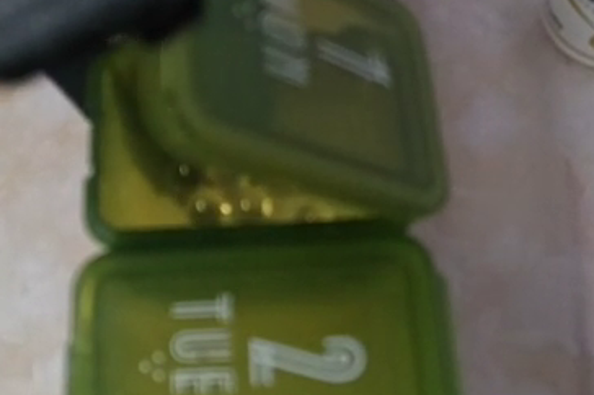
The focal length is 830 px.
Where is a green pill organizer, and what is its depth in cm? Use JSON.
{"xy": [284, 111], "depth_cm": 8.2}
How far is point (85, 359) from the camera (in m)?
0.081
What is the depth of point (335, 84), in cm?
8.8
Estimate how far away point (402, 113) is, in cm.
9.2
